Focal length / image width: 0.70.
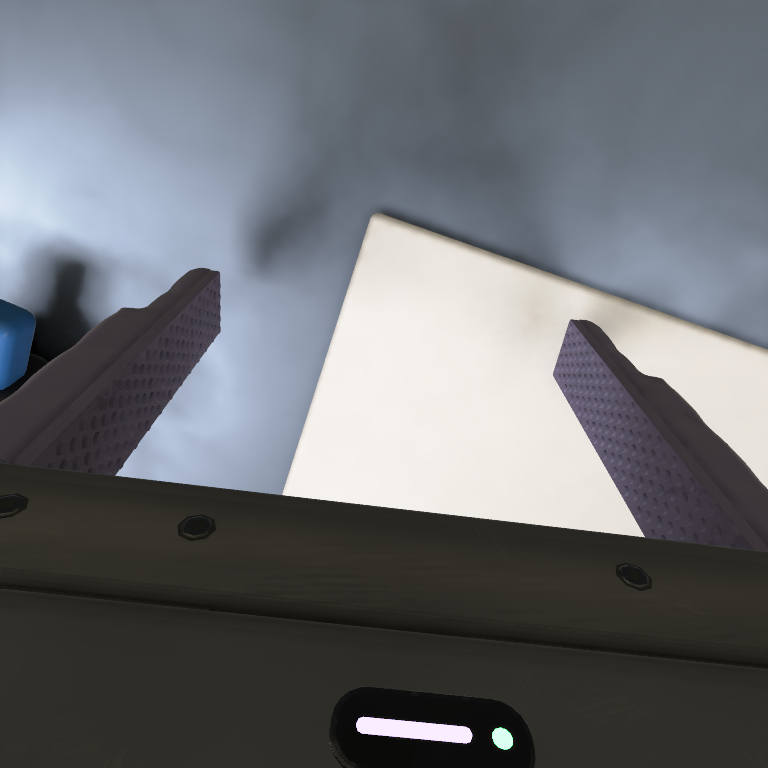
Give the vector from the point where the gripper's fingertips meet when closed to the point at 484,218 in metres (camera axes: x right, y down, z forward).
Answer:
(0.035, -0.041, 0.004)

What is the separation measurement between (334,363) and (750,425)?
0.187 metres

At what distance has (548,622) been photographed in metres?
0.066

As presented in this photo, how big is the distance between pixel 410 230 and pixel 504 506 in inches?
5.57

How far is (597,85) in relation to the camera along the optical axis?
19.0 centimetres

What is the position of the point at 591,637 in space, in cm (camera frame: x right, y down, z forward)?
(2.4, 3.0, 6.5)

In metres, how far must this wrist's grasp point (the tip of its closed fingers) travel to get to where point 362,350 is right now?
0.028

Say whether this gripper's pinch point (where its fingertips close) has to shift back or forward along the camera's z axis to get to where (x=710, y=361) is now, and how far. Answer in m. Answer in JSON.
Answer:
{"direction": "forward", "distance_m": 0.024}

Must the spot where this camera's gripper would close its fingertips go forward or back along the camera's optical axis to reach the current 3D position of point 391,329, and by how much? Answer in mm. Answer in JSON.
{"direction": "forward", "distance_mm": 20}

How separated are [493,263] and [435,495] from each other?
0.378 ft

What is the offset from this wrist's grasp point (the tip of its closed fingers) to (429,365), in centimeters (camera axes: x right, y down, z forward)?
(1.6, 1.4, 2.7)

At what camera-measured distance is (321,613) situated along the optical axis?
0.063 metres

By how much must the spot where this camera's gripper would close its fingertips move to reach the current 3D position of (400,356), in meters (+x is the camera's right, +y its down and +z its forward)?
(0.003, 0.011, 0.025)

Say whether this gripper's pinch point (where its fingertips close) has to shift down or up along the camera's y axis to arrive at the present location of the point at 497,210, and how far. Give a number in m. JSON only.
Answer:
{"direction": "up", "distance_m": 0.044}

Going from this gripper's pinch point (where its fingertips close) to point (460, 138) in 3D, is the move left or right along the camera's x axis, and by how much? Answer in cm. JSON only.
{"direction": "right", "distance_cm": 2.4}

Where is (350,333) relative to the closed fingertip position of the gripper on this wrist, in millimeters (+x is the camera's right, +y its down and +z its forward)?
(-17, 1, 21)

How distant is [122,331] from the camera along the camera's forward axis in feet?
0.466

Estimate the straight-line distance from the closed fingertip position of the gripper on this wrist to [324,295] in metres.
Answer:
0.037

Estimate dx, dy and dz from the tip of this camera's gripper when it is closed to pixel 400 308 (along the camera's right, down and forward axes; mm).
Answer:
(3, -8, 15)

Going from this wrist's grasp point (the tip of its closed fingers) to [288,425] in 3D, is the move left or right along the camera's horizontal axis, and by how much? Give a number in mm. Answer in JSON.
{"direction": "left", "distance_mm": 48}
